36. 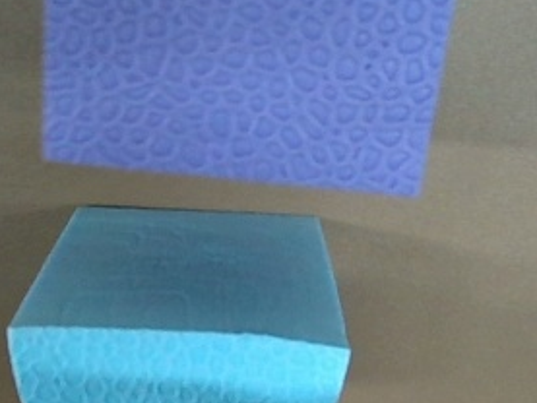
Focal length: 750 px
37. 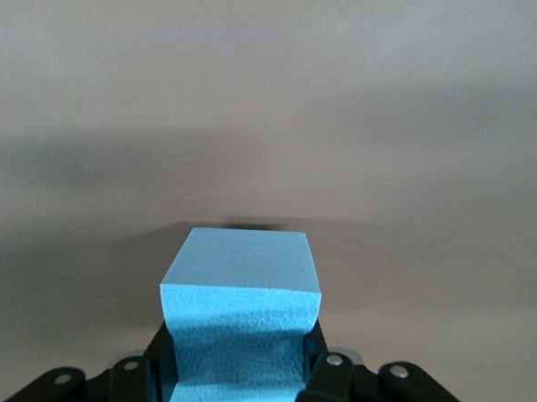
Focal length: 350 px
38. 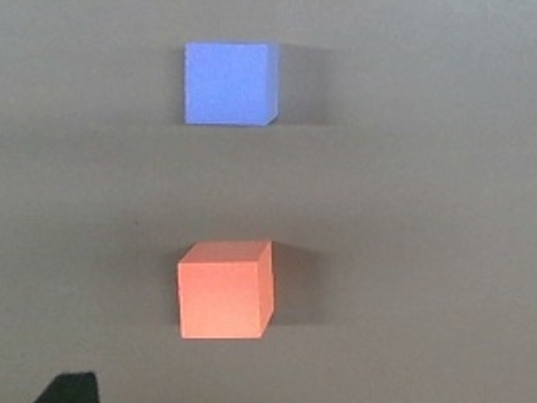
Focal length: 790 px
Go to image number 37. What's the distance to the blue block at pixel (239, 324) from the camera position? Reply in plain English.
The distance from the camera to the blue block at pixel (239, 324) is 131mm.

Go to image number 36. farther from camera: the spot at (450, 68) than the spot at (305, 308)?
yes

